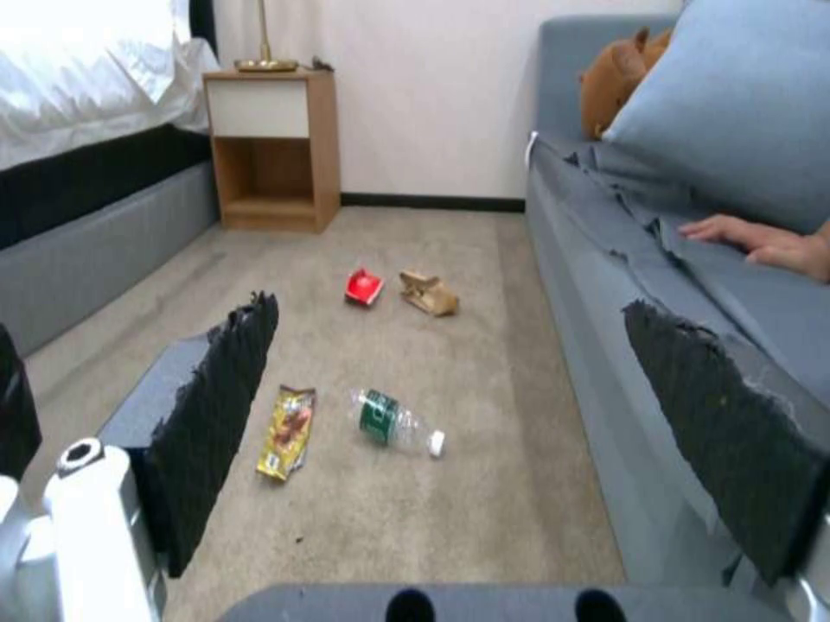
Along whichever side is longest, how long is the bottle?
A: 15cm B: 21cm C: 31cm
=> B
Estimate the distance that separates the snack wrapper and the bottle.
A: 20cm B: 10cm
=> A
